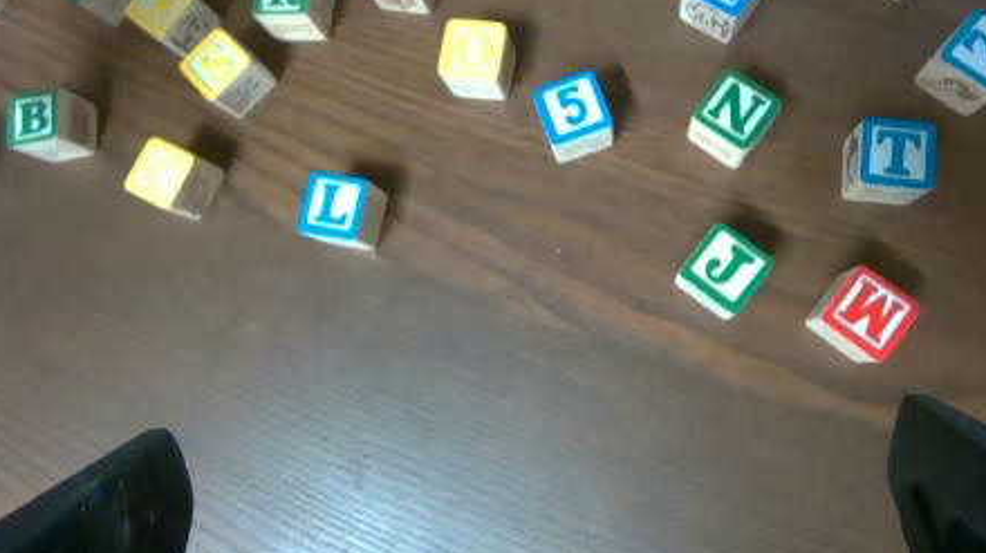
Along the image's horizontal, which way should someone push the yellow cube near x=476, y=50 to move it toward the green-edged cube near x=727, y=269, right or left?
=> Right
Poking the yellow cube near x=476, y=50 so it drifts toward the green-edged cube near x=727, y=269: right or left side, as the camera sees it?
=> Left
With image rows numbered from the top starting at zero, is the row number of the yellow cube near x=476, y=50 smaller than that of the green-edged cube near x=727, y=269?
=> Yes
